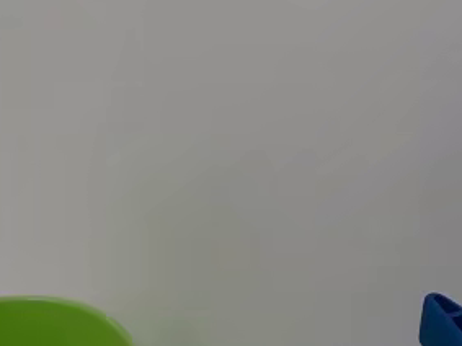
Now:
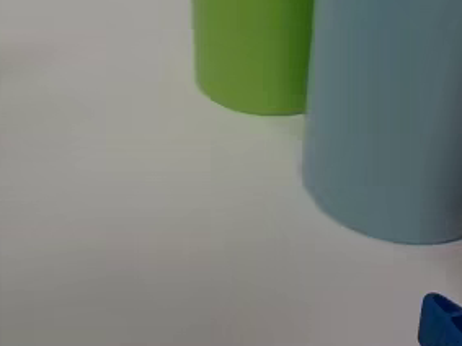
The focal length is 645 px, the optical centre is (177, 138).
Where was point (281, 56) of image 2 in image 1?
out of view
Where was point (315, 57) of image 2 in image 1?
out of view
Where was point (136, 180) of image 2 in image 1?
out of view
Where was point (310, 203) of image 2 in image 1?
out of view
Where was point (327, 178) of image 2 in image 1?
out of view
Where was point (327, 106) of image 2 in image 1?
out of view
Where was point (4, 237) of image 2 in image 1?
out of view
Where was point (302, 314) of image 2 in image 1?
out of view
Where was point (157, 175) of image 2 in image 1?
out of view
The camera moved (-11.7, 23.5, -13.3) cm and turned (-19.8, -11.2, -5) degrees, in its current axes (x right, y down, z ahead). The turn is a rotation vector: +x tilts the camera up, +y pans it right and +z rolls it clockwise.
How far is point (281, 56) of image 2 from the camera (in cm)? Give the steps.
In image 1: out of view, so can't triangulate
Depth ~ 54.9 cm
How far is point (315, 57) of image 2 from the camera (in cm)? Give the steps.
In image 1: out of view, so can't triangulate
Depth ~ 43.9 cm
